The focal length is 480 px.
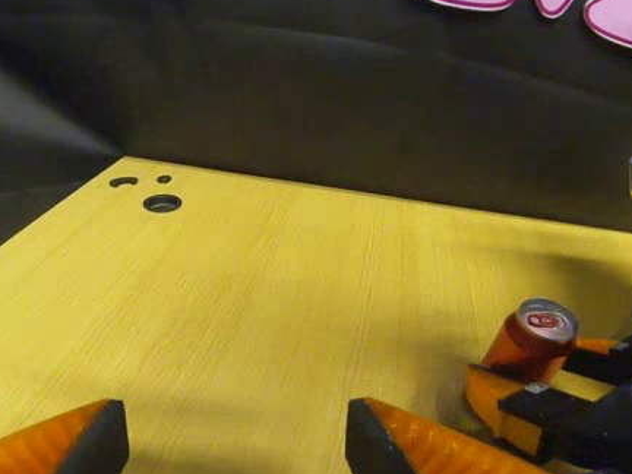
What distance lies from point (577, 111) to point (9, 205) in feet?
2.865

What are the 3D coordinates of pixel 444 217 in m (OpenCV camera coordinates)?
(0.190, -0.030, 0.673)

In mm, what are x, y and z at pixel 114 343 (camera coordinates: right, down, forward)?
(-172, 109, 374)

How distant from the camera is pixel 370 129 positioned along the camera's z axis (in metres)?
0.590

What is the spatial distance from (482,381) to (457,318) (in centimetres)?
14.6

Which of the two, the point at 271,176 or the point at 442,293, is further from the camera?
the point at 271,176

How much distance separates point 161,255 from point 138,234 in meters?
0.054

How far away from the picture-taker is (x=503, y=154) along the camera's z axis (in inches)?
23.14

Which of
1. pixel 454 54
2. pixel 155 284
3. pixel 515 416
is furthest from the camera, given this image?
pixel 454 54

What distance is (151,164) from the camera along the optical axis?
71.6 cm

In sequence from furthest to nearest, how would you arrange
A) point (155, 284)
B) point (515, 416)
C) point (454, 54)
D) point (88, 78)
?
point (88, 78), point (454, 54), point (155, 284), point (515, 416)

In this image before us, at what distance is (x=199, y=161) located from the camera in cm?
66.3

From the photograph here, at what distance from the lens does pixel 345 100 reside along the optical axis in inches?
22.28

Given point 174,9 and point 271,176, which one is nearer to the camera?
point 174,9

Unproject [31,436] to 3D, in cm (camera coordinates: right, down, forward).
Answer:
(-8.1, 7.1, 10.9)

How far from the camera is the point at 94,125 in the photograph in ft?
2.070

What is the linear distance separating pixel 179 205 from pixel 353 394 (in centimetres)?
37.8

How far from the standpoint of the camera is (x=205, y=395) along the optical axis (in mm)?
343

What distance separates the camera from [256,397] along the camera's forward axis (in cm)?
35.1

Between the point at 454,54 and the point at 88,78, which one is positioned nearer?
the point at 454,54

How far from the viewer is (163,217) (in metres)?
0.578

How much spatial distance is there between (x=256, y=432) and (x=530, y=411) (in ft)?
0.634

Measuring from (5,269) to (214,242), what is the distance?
24.7 cm
